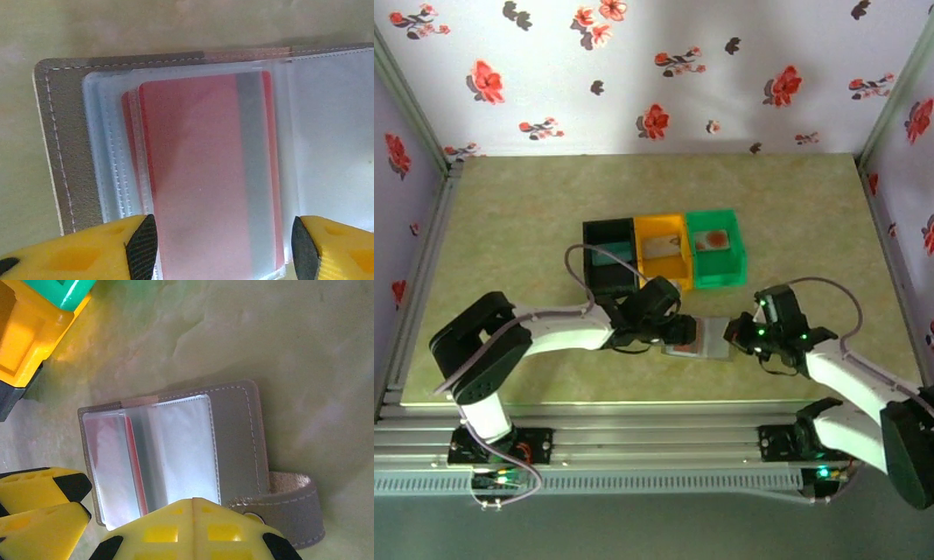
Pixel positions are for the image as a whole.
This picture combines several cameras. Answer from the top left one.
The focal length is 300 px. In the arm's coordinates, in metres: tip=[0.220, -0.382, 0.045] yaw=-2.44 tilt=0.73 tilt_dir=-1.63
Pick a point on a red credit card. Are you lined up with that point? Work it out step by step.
Red credit card: pixel (199, 179)
Spot straight below the gripper: (202, 199)
Gap right in the image: about -0.001 m
Gap up in the image: about 0.008 m
Image right, in the arm's axes = (cos(yaw), sin(yaw)) = (cos(-2.44), sin(-2.44)) = (-0.764, -0.645)
Image up, in the arm's axes = (-sin(yaw), cos(yaw)) = (0.645, -0.764)
Move = gap right * image right + gap up * image up = -0.001 * (-0.764, -0.645) + 0.008 * (0.645, -0.764) = (0.006, -0.005) m
Target = tip + move = (0.220, -0.382) + (0.006, -0.005) = (0.226, -0.387) m
Length of the move = sqrt(0.006^2 + (-0.005)^2) = 0.008 m
Lined up (within 0.02 m)? 0.008 < 0.02, so yes
